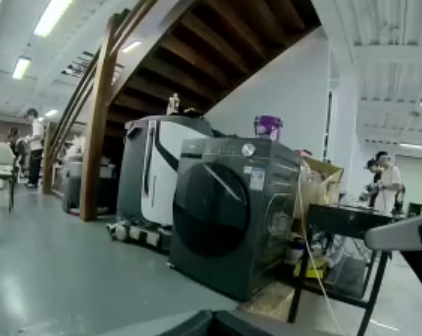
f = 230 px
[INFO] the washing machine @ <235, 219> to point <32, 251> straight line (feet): 5
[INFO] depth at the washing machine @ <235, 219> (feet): 4
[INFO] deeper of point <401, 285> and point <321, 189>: point <401, 285>
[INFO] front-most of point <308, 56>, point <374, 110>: point <308, 56>
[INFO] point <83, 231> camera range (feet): 6
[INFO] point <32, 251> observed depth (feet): 4
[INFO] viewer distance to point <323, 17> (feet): 6
